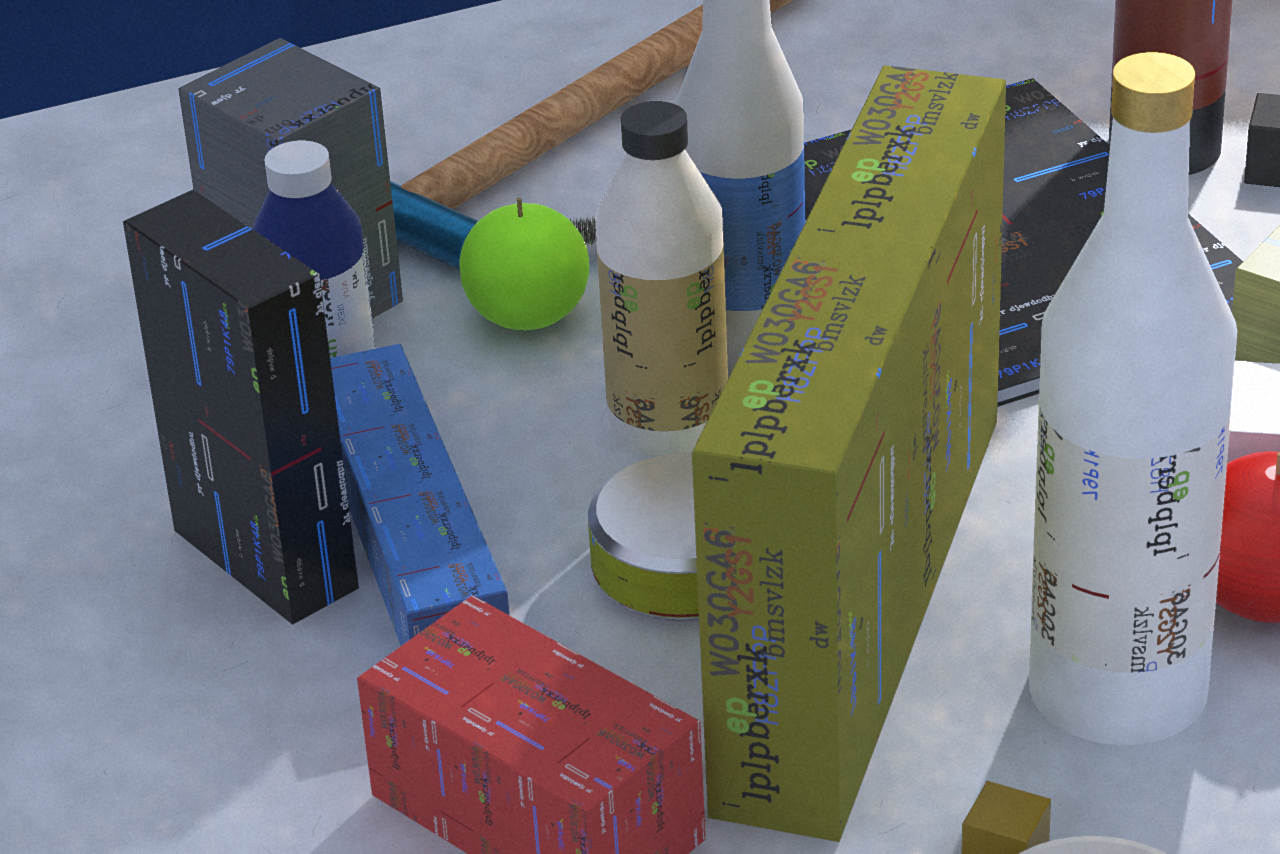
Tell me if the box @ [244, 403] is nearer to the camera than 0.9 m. no
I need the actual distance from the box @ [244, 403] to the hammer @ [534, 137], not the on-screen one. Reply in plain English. The 3D distance between the box @ [244, 403] and the hammer @ [534, 137] comes to 0.40 m.
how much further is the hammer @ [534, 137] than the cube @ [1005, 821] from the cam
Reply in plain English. Relative to the cube @ [1005, 821], the hammer @ [534, 137] is further back by 0.45 m.
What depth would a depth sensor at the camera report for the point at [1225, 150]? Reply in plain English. The depth of the point at [1225, 150] is 1.71 m.
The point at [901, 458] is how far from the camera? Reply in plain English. The camera sees the point at [901, 458] at a depth of 1.30 m.
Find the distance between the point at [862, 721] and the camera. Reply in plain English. The depth of the point at [862, 721] is 1.30 m.
